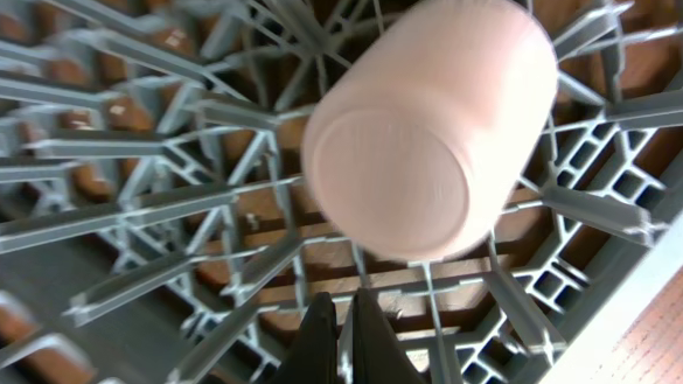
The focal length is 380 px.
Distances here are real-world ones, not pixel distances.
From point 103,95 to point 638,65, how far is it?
1.026ft

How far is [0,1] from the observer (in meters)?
0.243

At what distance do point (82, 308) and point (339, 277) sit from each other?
135 millimetres

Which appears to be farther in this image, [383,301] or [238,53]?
[383,301]

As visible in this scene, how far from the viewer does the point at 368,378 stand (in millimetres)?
58

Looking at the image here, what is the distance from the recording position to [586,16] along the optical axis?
12.5 centimetres

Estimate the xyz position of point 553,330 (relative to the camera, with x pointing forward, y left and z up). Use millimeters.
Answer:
(140, -79, -52)

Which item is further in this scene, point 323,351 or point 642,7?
point 642,7

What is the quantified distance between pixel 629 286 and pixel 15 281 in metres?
0.328

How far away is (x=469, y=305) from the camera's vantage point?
0.756ft

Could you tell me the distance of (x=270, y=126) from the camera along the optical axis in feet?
0.710

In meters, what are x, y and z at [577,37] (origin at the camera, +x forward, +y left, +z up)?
(0.138, -0.089, 0.058)

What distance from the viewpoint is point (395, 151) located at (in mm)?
104

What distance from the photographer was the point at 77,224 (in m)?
0.209

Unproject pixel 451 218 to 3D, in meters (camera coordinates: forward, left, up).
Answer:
(0.103, -0.030, -0.007)

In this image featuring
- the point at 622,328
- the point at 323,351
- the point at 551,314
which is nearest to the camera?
the point at 323,351

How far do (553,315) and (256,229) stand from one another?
7.23 inches

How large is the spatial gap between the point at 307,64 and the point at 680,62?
20.0 cm

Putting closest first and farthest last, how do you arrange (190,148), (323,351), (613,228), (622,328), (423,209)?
(323,351) < (423,209) < (613,228) < (622,328) < (190,148)

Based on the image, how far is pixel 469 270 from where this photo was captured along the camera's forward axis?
222mm

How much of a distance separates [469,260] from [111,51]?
208mm

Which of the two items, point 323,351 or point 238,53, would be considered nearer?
point 323,351

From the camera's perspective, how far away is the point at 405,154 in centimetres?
10.3
